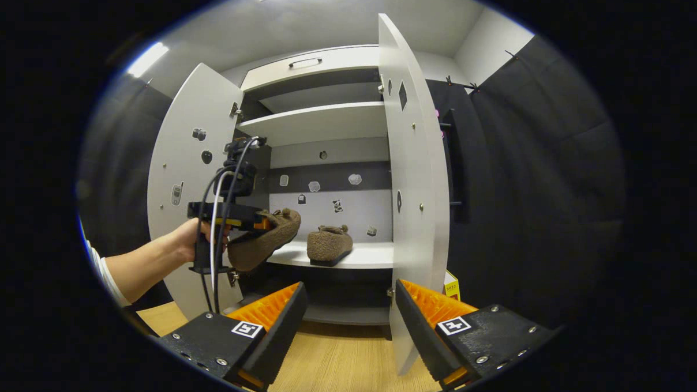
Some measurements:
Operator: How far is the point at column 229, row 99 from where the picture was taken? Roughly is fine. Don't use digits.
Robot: forty-four centimetres
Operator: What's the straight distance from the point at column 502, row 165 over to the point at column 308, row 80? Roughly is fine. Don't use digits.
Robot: one hundred centimetres
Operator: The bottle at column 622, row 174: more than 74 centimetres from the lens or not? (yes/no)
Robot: no bottle visible
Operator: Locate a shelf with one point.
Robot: column 370, row 255
